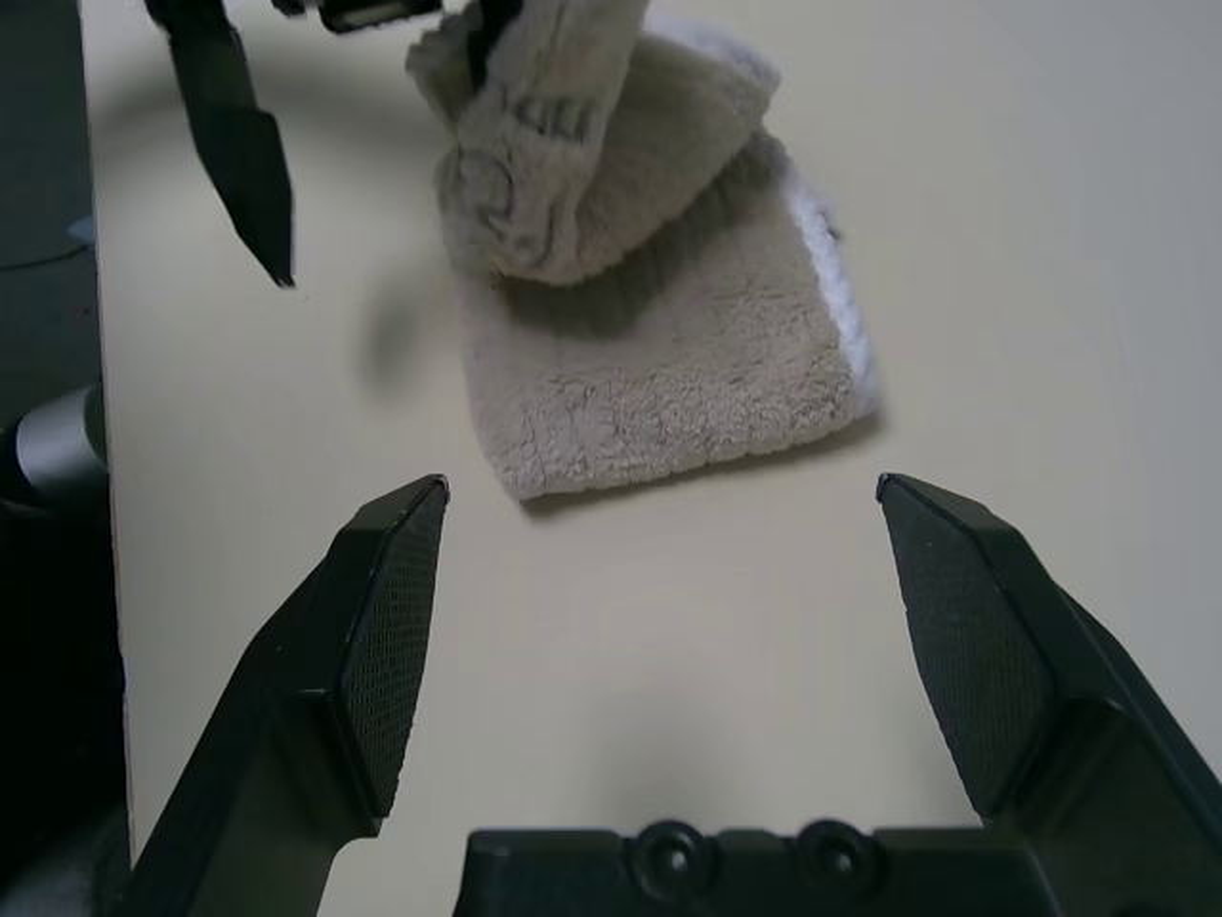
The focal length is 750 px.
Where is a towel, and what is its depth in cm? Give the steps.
Pixel: (663, 323)
Opposite edges: (456, 263), (816, 197)
Apparent size = √((816 - 456)² + (263 - 197)²) = 366 px
Real size ≈ 12.2 cm
Distance = focal length · real size / apparent size = 750 · 12.2 / 366 = 25.0 cm
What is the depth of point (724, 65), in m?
0.227
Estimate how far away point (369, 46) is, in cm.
35.2
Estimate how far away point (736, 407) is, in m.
0.222
